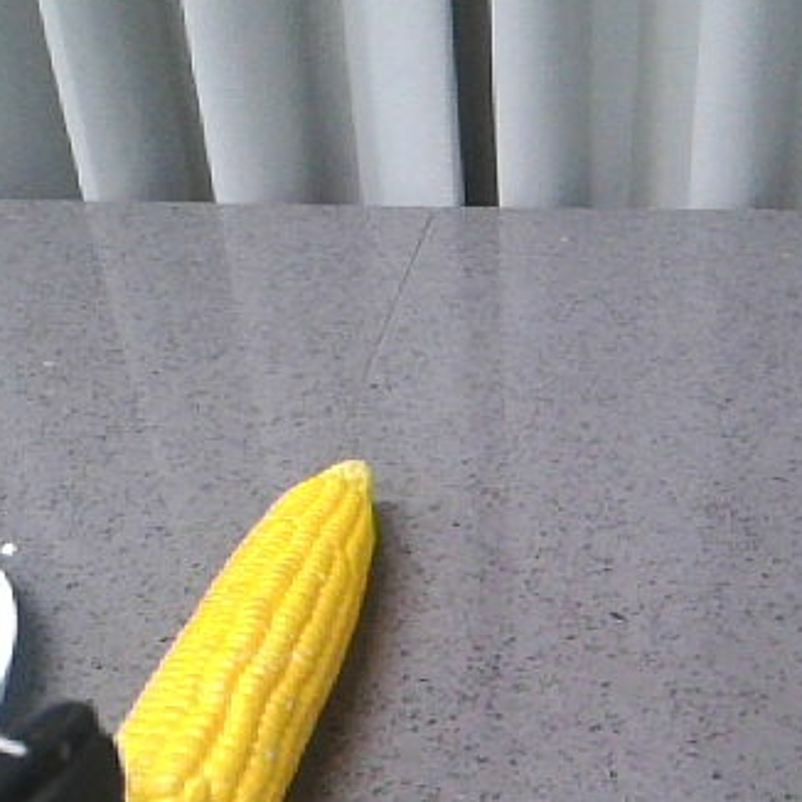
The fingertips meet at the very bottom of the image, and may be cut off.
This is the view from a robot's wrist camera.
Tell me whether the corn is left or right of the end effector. left
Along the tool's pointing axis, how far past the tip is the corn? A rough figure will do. ~17 cm
